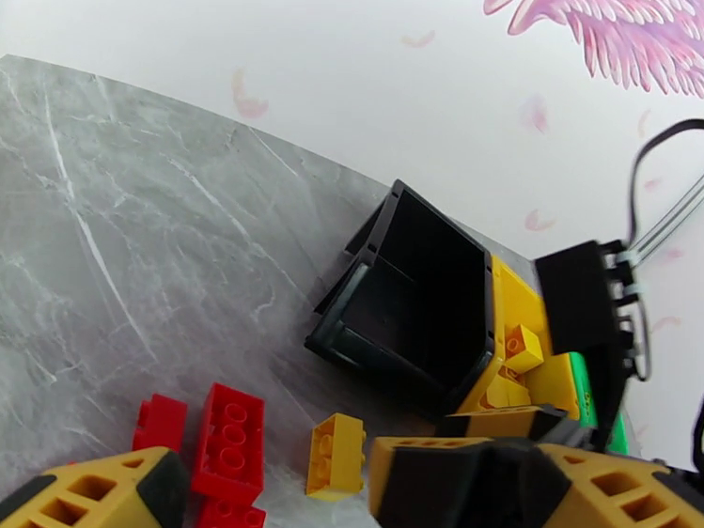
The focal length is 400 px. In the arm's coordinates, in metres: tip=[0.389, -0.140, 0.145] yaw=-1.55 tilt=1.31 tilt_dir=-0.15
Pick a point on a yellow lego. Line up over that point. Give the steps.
Yellow lego: at (334, 454)
Going straight down, the gripper lands at: (230, 519)
Gap right in the image ≈ 0.052 m
Gap up in the image ≈ 0.047 m
Image right, in the arm's axes = (cos(yaw), sin(yaw)) = (cos(-1.55), sin(-1.55)) = (0.021, -1.000)
Image up, in the arm's axes = (-sin(yaw), cos(yaw)) = (1.000, 0.021)
Move = gap right × image right + gap up × image up = 0.052 × (0.021, -1.000) + 0.047 × (1.000, 0.021) = (0.048, -0.051) m
Target = tip + move = (0.389, -0.140) + (0.048, -0.051) = (0.437, -0.191) m
Length of the move = √(0.048² + (-0.051)²) = 0.070 m
Lined up before the move (within 0.02 m)? 0.070 ≥ 0.02, so no
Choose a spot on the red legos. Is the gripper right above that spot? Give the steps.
Red legos: at (230, 426)
Going straight down, the gripper lands at: (230, 519)
Gap right in the image ≈ -0.008 m
Gap up in the image ≈ 0.049 m
Image right, in the arm's axes = (cos(yaw), sin(yaw)) = (cos(-1.55), sin(-1.55)) = (0.021, -1.000)
Image up, in the arm's axes = (-sin(yaw), cos(yaw)) = (1.000, 0.021)
Move = gap right × image right + gap up × image up = -0.008 × (0.021, -1.000) + 0.049 × (1.000, 0.021) = (0.049, 0.009) m
Target = tip + move = (0.389, -0.140) + (0.049, 0.009) = (0.438, -0.131) m
Length of the move = √(0.049² + 0.009²) = 0.050 m
Lined up (within 0.02 m)? 0.050 ≥ 0.02, so no
